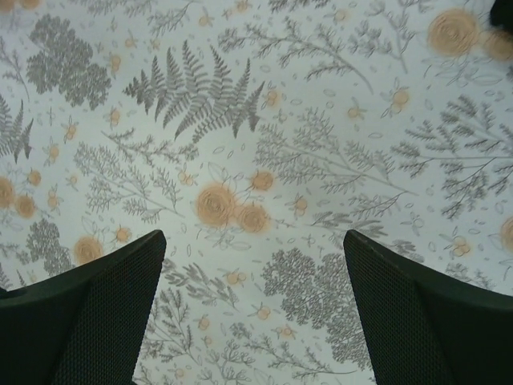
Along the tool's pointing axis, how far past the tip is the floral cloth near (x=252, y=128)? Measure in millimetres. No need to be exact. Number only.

171

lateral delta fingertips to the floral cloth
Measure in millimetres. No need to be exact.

4 to the left

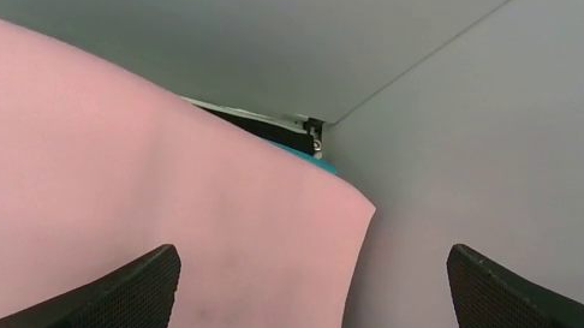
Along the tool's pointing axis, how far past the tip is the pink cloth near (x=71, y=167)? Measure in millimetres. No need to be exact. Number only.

51

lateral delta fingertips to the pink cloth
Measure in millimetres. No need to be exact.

100 to the left

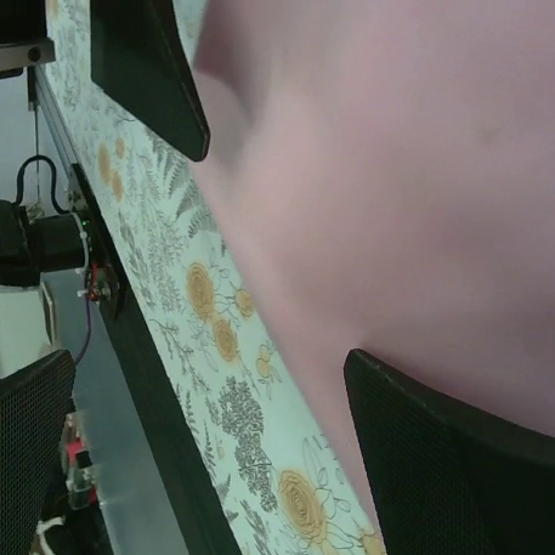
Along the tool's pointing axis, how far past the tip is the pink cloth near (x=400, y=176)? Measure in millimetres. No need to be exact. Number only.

38

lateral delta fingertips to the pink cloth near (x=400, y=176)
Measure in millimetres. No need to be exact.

57 to the right

